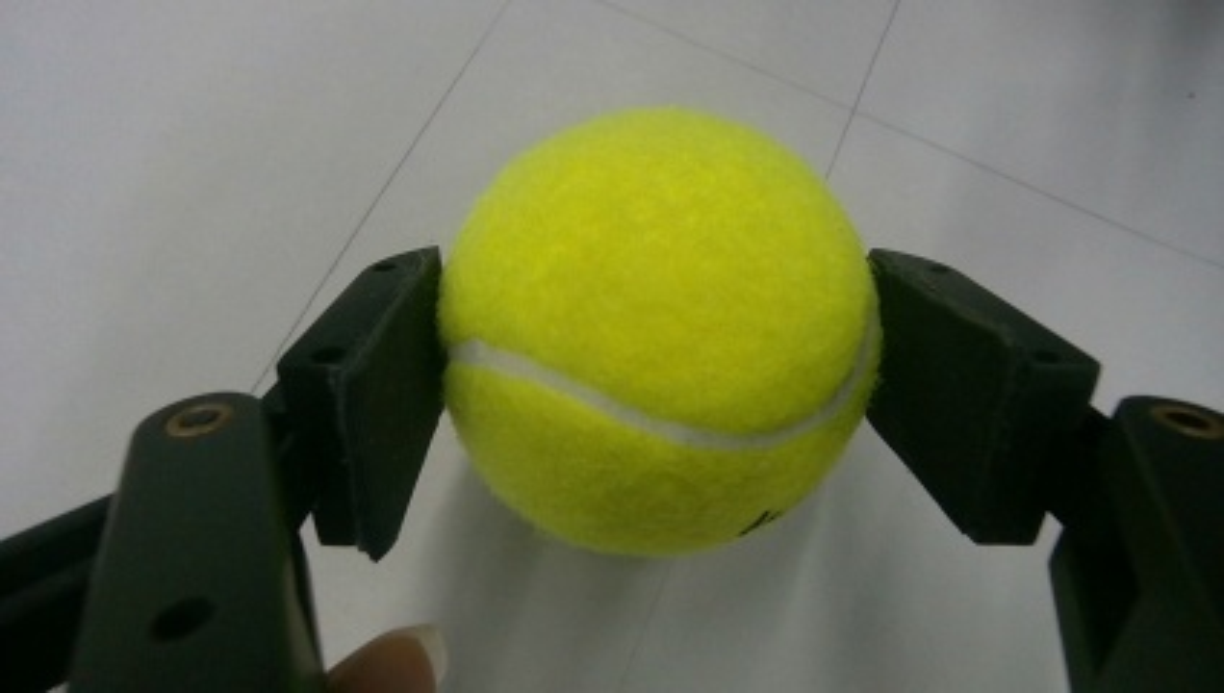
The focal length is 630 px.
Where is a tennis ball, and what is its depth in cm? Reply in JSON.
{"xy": [656, 304], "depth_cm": 7.1}
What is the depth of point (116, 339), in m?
0.13
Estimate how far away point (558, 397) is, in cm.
7.6
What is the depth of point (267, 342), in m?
0.13
